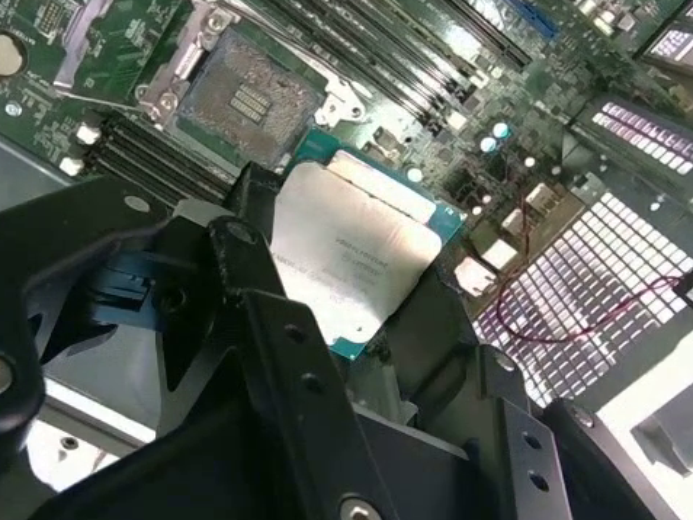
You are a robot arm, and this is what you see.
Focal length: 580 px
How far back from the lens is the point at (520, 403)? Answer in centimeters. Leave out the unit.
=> 11.3
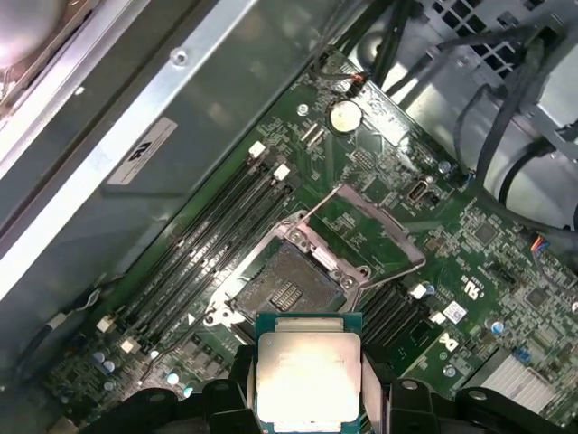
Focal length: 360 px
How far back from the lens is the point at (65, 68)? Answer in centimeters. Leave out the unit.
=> 25.6
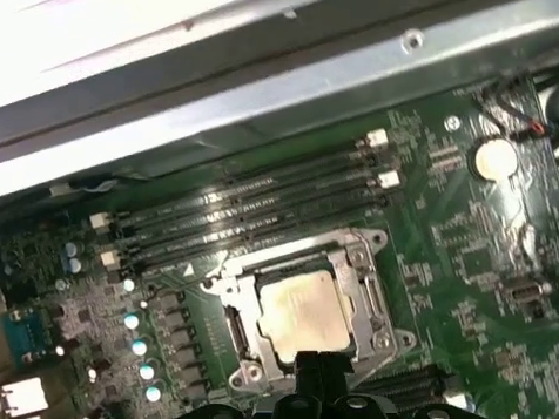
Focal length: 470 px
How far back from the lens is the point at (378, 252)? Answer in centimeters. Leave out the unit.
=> 24.6
